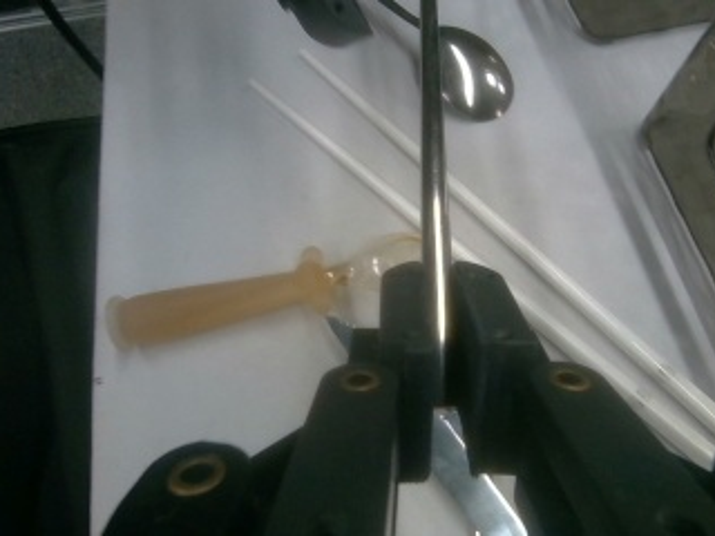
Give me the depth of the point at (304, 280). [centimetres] 18.3 centimetres
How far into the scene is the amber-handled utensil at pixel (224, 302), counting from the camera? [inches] 7.2 inches
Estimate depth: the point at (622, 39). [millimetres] 234 millimetres
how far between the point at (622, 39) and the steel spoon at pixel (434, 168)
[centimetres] 20.3 centimetres
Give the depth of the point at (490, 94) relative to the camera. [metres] 0.223 metres
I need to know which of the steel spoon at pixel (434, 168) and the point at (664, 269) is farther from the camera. The point at (664, 269)
